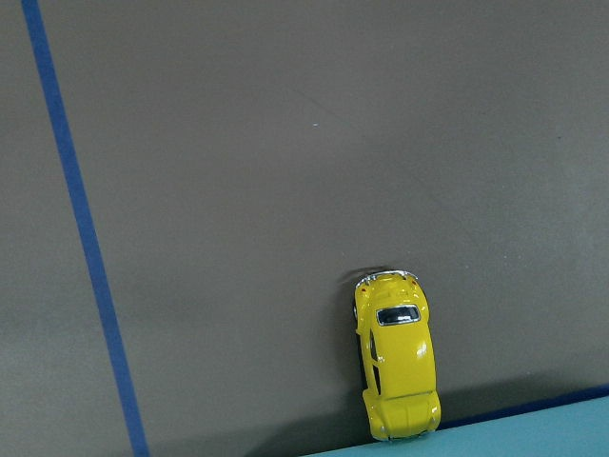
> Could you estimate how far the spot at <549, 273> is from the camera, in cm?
Depth: 30.8 centimetres.
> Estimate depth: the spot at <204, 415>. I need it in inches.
I'd say 11.7 inches.
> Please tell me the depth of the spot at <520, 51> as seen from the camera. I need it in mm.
It's roughly 298 millimetres from the lens.
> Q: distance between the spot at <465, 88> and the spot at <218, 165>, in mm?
Approximately 173 millimetres.
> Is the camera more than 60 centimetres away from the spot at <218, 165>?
no
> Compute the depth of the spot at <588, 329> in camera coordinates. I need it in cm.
I'd say 31.2 centimetres.
